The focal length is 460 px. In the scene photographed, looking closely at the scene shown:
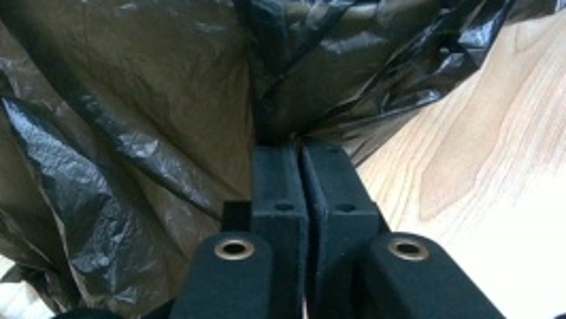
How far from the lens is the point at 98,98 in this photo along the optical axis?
0.341 feet

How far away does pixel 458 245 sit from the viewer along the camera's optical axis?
21.1 cm

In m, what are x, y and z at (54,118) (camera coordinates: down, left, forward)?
(-0.010, 0.054, 0.106)

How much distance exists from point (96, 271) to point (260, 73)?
68mm

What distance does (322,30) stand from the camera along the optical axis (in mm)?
95

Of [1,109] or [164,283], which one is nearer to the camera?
[1,109]

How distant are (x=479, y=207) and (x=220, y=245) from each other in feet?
0.592

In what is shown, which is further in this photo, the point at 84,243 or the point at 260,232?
the point at 84,243

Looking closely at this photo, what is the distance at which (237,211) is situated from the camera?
9.0 cm

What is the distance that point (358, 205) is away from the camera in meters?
0.082

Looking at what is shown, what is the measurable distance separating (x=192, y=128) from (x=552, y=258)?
0.598ft

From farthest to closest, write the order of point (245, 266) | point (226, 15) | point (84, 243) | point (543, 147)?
point (543, 147), point (84, 243), point (226, 15), point (245, 266)

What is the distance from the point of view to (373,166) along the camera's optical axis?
0.751ft

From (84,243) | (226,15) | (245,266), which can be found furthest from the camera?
(84,243)

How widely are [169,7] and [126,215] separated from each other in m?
0.053

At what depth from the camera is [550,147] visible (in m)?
0.242

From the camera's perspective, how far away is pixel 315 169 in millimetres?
95

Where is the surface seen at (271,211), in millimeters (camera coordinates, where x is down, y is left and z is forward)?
(9, 2, 80)

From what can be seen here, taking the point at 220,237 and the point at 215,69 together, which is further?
the point at 215,69

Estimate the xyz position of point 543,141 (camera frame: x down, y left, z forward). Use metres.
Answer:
(-0.009, -0.132, 0.244)

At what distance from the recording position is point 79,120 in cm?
10.7

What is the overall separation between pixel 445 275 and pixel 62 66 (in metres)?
0.087

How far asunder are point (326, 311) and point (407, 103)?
5.7 centimetres
